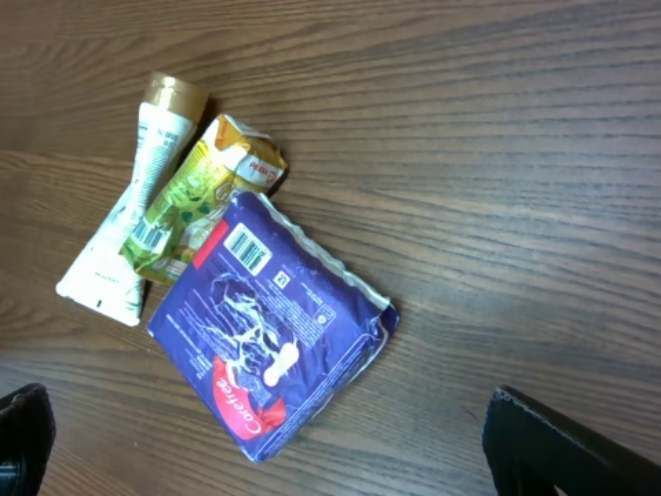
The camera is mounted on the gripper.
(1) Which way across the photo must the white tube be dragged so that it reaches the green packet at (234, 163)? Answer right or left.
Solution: Right
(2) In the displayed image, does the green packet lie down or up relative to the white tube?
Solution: Up
